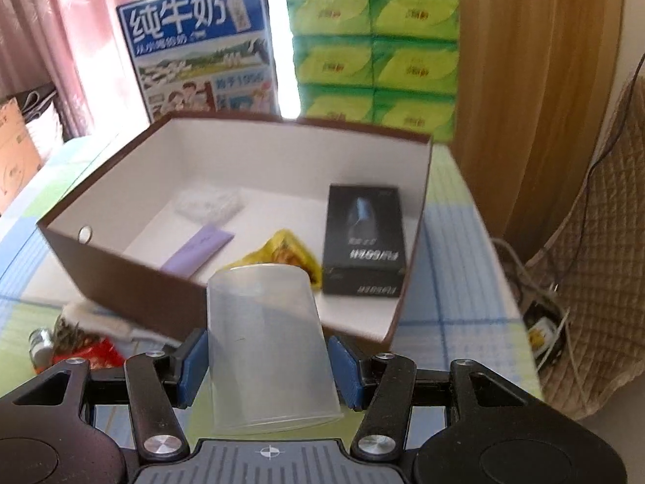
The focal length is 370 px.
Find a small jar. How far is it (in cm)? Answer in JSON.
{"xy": [41, 344], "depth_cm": 32.5}
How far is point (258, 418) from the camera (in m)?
0.105
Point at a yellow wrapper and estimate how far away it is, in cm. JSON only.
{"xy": [288, 253], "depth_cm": 38.2}
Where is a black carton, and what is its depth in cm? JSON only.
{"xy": [363, 241], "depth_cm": 34.2}
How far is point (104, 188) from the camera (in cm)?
39.5
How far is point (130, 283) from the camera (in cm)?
28.9
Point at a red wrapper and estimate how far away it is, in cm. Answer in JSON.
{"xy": [102, 348], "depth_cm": 33.0}
